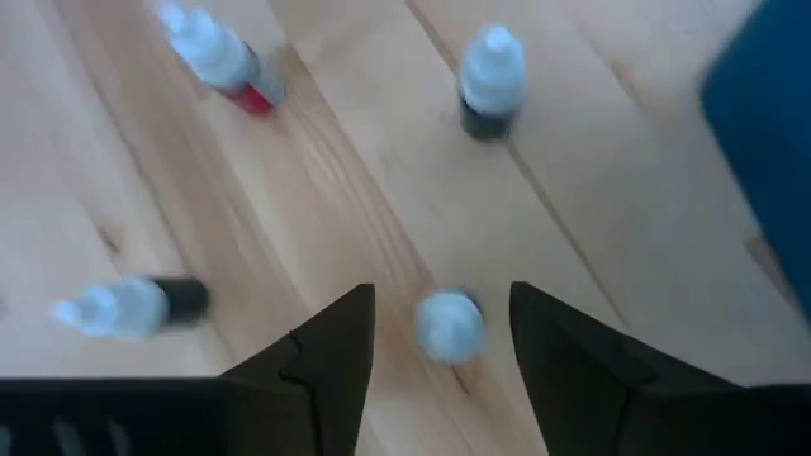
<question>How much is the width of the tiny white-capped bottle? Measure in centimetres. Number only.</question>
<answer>1.7</answer>
